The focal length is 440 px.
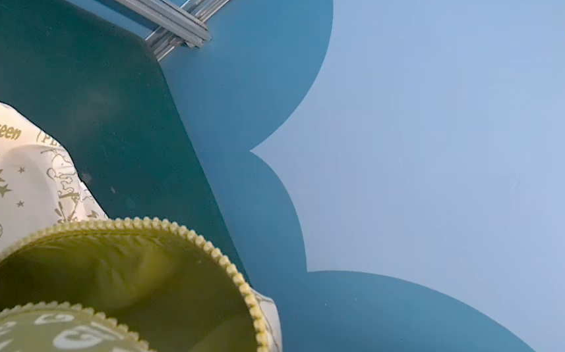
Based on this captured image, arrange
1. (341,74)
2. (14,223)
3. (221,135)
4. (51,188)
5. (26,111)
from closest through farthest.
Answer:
(14,223) < (51,188) < (26,111) < (341,74) < (221,135)

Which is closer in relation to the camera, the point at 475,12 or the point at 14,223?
the point at 14,223

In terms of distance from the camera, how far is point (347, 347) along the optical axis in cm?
72.4

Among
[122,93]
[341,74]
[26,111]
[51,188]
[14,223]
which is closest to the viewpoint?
[14,223]

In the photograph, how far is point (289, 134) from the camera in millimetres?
744

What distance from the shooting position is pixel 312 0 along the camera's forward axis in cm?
72.8

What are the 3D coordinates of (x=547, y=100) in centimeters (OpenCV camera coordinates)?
(31.5, -8.6, 64.0)

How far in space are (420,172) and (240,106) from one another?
0.297 metres

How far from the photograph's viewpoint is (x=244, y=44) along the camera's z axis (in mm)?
765

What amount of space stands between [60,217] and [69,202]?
3.0 centimetres

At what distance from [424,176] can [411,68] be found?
0.470 ft

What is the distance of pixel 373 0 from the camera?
0.700m

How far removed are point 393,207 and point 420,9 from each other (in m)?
0.263

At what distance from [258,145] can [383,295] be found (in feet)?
0.952

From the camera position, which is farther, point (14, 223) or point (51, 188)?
point (51, 188)

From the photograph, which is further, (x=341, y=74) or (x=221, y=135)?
(x=221, y=135)

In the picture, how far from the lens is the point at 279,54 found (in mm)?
746

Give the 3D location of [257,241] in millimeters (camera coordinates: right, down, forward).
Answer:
(-50, 107, 766)

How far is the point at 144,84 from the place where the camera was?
70.2 centimetres

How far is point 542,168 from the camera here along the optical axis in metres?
0.643

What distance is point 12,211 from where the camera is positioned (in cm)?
31.6

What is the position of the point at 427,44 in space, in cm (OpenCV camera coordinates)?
(19.0, -16.9, 67.9)

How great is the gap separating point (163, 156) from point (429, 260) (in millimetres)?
410
